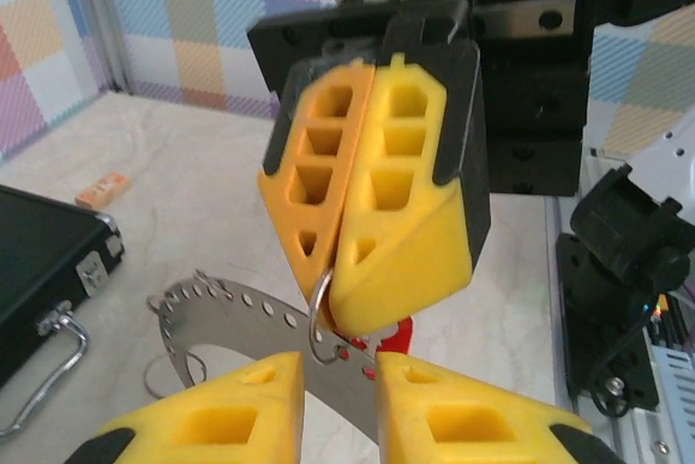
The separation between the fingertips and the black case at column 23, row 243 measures 44.5 centimeters.
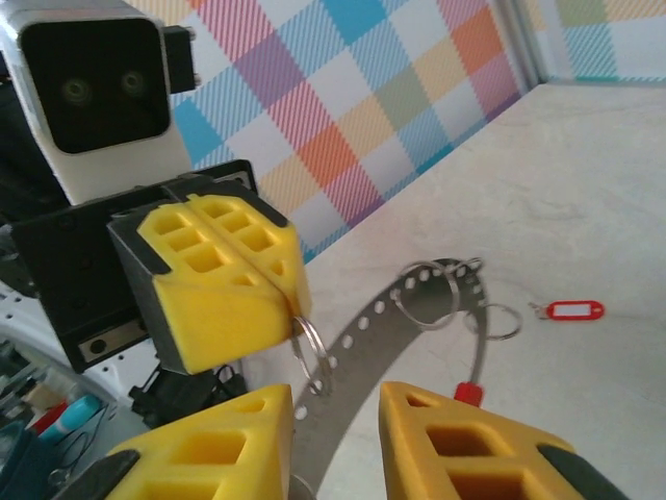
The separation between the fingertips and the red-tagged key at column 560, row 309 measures 38.1 centimeters.
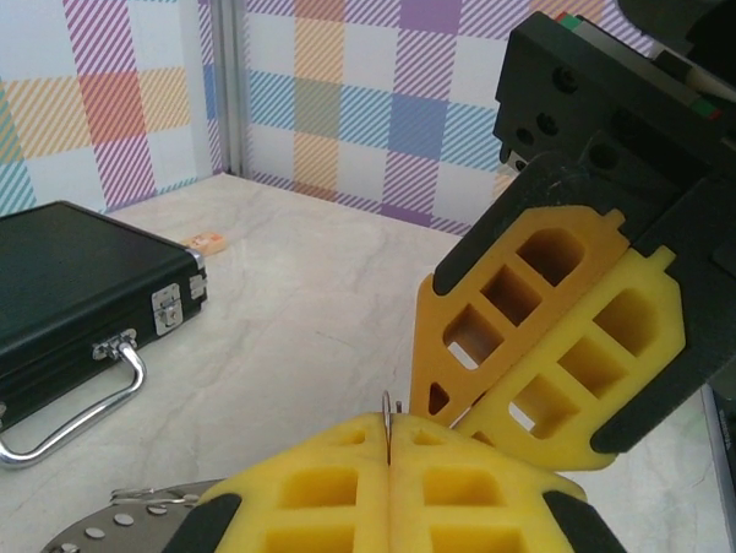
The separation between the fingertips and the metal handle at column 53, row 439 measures 31.3 centimeters.
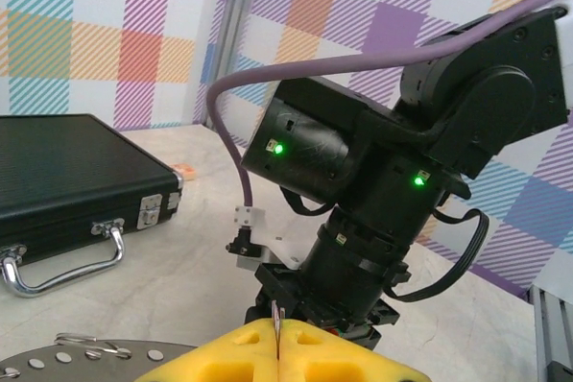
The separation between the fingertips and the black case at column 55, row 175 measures 35.2 centimeters.
